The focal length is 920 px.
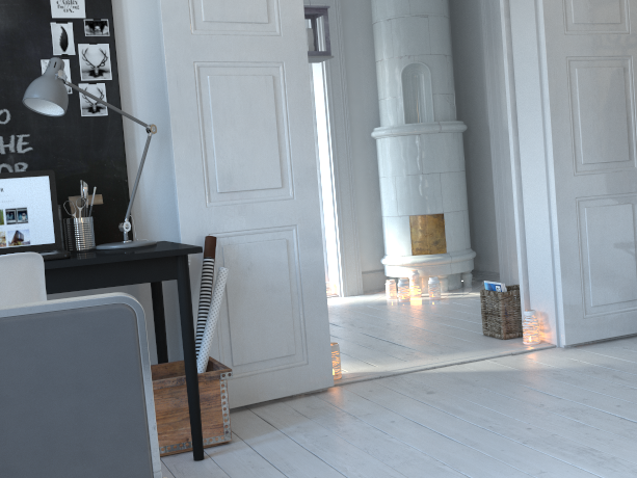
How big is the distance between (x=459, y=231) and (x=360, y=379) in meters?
3.13

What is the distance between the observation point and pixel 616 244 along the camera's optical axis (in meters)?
4.74

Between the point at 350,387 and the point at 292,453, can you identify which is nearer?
the point at 292,453

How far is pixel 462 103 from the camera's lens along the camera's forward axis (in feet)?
25.5

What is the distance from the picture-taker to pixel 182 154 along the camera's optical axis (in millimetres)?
3833

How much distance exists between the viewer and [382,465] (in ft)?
10.0

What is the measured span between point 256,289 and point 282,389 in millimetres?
460

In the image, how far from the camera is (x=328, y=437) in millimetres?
3446

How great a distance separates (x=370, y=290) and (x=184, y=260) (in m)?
4.47

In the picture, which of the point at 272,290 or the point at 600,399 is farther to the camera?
the point at 272,290

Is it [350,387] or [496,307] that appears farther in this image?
[496,307]

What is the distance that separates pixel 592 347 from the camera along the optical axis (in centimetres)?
464

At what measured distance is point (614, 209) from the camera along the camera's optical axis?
473 centimetres

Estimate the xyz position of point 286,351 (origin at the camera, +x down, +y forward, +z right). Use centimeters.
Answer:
(50, 408, -14)

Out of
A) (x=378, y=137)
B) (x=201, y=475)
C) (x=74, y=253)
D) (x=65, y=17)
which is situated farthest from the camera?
(x=378, y=137)

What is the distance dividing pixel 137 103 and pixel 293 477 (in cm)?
176

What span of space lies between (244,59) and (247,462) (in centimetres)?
171

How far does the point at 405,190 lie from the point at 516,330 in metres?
2.30

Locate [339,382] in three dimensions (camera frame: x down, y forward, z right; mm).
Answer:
(671, 4314, 99)

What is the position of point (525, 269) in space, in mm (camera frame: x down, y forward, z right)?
(167, 4961, 1127)

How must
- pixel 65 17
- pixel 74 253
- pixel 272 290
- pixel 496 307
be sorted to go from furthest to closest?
pixel 496 307 → pixel 272 290 → pixel 65 17 → pixel 74 253

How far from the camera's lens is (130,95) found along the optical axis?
3923 millimetres

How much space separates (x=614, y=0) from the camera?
185 inches
